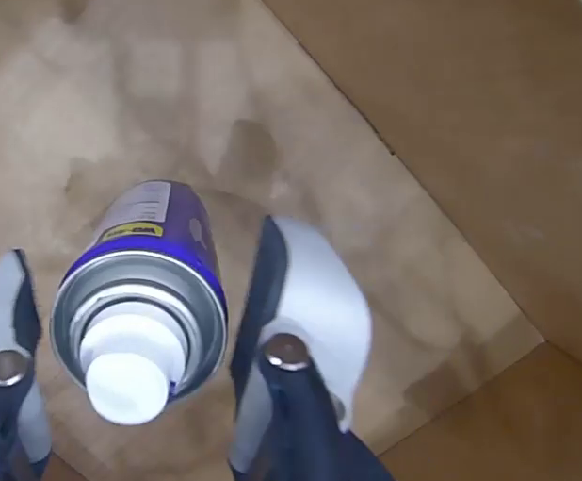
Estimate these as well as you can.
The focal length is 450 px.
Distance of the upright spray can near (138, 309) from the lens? 8.8 centimeters
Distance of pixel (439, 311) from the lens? 22.3 centimeters
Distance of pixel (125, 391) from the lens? 7.7 centimeters
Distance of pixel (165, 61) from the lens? 16.7 centimeters
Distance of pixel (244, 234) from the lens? 19.5 centimeters
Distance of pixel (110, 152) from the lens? 17.3 centimeters
